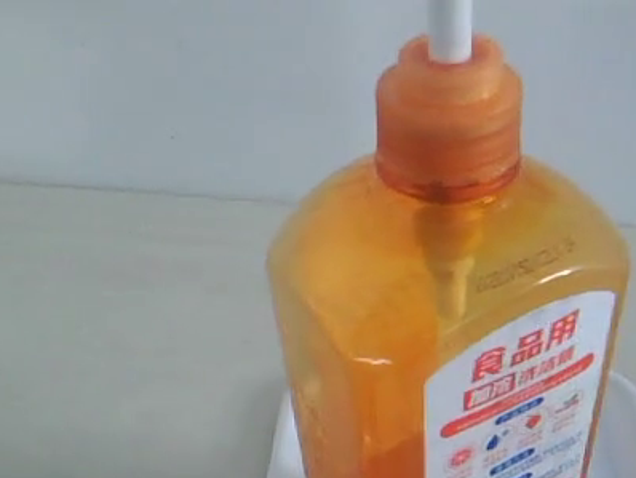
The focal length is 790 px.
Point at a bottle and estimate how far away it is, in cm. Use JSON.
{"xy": [449, 278], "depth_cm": 18.4}
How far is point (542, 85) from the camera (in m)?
0.490
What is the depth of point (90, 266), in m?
0.528
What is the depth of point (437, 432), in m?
0.203
